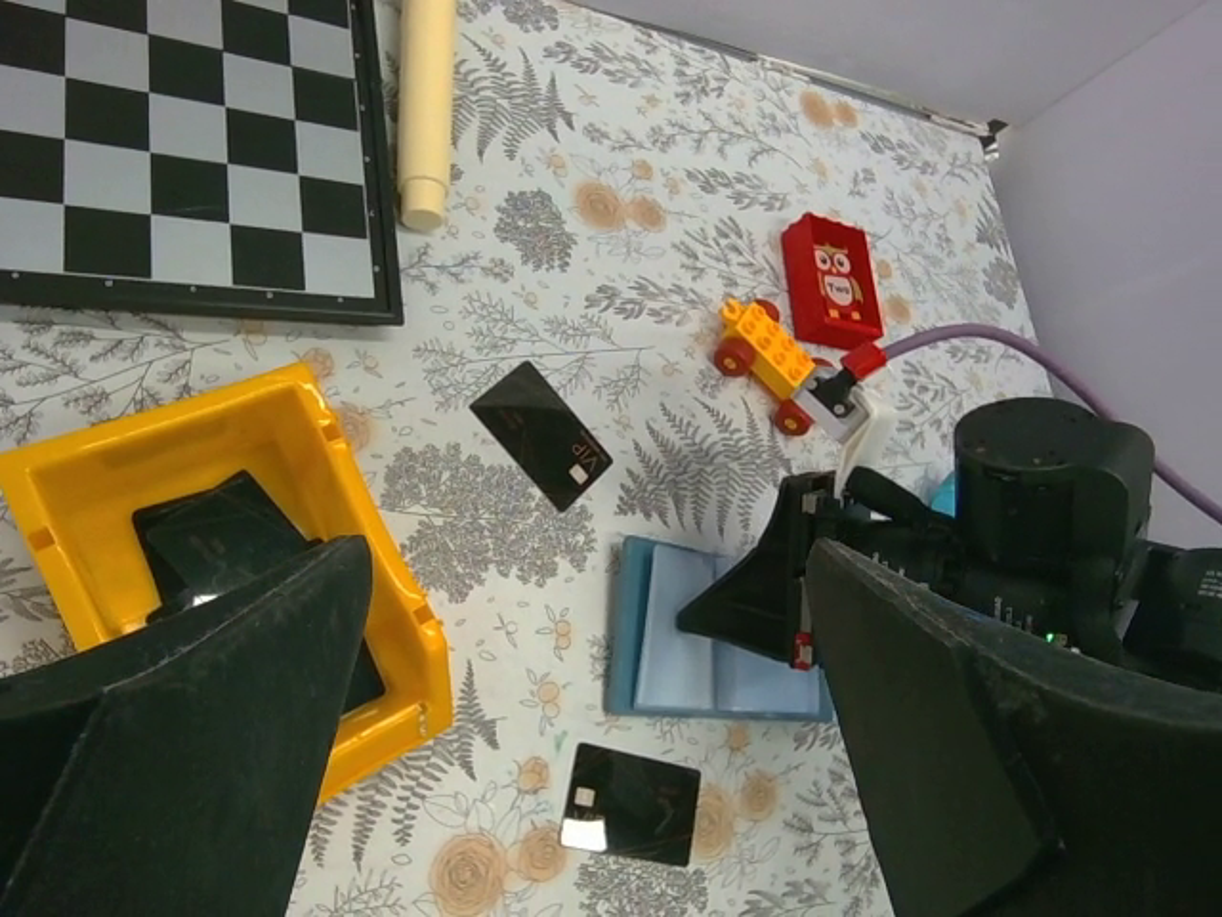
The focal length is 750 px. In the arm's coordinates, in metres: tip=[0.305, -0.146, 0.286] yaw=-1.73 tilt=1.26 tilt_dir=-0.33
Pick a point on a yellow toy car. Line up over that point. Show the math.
Yellow toy car: at (764, 354)
Spot straight below the gripper: (334, 659)
Offset right in the picture ≈ 0.261 m
Offset up in the picture ≈ 0.220 m
Picture right, in the arm's axes = (cos(yaw), sin(yaw)) = (cos(-1.73), sin(-1.73)) = (-0.159, -0.987)
Picture up, in the arm's axes = (-sin(yaw), cos(yaw)) = (0.987, -0.159)
Move = offset right · picture right + offset up · picture up = 0.261 · (-0.159, -0.987) + 0.220 · (0.987, -0.159) = (0.176, -0.293) m
Goal = tip + move = (0.305, -0.146) + (0.176, -0.293) = (0.481, -0.439) m
Length of the move = √(0.176² + (-0.293)²) = 0.342 m
Lined up already (within 0.02 m)? 0.342 ≥ 0.02, so no
